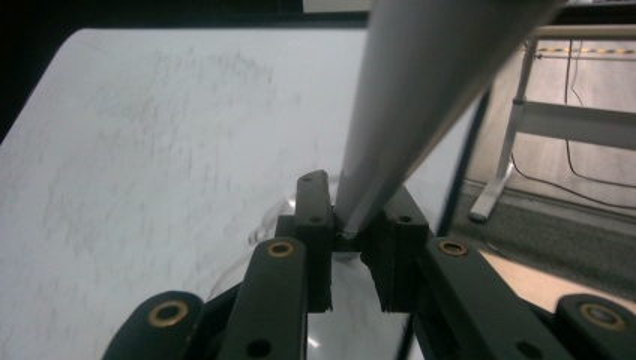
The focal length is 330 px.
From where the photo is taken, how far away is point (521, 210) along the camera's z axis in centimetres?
126.8

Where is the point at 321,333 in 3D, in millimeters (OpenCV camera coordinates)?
(1, 47, 99)

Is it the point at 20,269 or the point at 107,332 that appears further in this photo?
the point at 20,269

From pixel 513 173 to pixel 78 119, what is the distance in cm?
153.4

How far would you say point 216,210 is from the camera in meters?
0.160

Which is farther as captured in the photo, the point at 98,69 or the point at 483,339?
the point at 98,69

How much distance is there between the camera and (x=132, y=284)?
16.8 centimetres

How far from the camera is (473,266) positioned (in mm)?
65

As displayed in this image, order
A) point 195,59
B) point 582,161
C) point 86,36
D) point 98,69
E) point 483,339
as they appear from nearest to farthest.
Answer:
1. point 483,339
2. point 195,59
3. point 98,69
4. point 86,36
5. point 582,161

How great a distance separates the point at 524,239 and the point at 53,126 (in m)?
1.370

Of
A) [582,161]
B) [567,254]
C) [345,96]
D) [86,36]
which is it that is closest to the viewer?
[345,96]

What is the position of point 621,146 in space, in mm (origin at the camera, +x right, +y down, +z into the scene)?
(1123, -123, 1196)

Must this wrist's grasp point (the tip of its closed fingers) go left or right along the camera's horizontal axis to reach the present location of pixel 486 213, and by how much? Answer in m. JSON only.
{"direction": "right", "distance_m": 0.661}

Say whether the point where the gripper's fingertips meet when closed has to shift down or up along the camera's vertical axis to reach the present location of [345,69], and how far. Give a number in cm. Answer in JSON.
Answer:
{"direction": "up", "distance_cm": 6.0}

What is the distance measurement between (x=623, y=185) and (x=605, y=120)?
0.823 ft

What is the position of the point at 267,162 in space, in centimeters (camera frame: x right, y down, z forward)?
(-2.4, -0.8, 15.7)

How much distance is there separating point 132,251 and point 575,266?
134.1 cm

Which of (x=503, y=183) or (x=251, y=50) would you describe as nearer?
(x=251, y=50)

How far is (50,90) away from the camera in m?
0.298

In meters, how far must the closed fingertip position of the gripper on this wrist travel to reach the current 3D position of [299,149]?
0.048

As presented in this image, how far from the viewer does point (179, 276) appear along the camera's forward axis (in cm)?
15.6

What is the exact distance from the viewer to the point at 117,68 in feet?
0.839

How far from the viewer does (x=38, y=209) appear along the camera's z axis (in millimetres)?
236

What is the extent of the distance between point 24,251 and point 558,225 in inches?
57.19

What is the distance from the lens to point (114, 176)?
20.7 cm

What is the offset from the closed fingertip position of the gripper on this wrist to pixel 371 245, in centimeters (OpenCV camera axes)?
(0.6, 1.2, -2.2)

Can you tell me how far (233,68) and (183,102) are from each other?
0.039m
